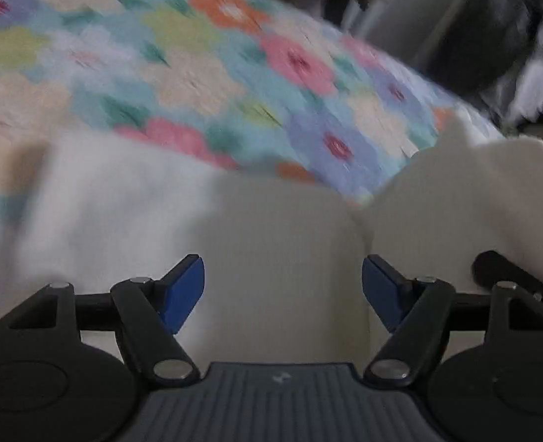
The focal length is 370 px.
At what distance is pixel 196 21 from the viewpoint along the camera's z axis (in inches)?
22.79

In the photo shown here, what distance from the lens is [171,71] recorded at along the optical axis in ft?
1.540

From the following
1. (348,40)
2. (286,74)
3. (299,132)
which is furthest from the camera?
(348,40)

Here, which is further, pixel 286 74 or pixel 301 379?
pixel 286 74

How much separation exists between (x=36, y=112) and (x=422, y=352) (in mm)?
413

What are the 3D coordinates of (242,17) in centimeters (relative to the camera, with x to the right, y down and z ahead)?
(-6.0, -40.2, 65.9)

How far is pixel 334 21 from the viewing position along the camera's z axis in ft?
3.497

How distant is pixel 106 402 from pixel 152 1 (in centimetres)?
68.2

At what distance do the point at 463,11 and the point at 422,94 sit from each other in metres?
0.539

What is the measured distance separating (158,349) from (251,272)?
250 millimetres

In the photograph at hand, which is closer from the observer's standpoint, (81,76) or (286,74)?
(81,76)

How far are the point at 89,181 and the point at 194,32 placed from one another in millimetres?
385

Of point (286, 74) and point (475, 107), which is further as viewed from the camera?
point (475, 107)

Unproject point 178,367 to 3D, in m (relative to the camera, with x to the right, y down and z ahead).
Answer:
(-0.017, 0.028, 0.065)

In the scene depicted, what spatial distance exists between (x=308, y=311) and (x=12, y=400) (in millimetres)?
288

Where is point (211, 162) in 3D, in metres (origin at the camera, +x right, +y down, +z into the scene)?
(-0.067, -0.064, 0.403)

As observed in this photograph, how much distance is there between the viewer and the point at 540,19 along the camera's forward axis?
922mm

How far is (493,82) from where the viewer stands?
116.0 centimetres

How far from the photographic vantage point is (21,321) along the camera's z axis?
0.076m

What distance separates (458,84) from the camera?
1.153m

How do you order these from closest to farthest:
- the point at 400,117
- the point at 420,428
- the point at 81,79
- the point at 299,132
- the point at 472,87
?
the point at 420,428, the point at 81,79, the point at 299,132, the point at 400,117, the point at 472,87

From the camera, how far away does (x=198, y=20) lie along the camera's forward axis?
1.906 feet

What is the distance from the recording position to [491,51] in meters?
1.041
